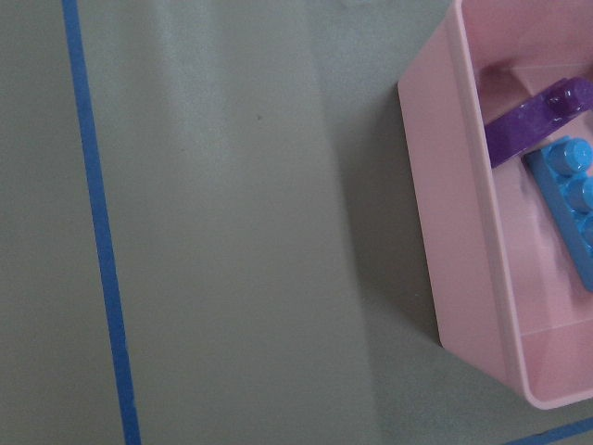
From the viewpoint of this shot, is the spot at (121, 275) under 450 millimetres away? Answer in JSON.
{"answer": true}
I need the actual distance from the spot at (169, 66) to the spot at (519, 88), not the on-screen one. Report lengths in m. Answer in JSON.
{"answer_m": 0.288}
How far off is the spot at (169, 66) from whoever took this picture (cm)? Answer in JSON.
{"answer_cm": 31.2}
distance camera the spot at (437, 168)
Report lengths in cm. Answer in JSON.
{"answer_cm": 29.6}
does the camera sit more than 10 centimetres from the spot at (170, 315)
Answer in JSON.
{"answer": true}
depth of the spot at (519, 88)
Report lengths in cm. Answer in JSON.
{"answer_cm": 36.8}
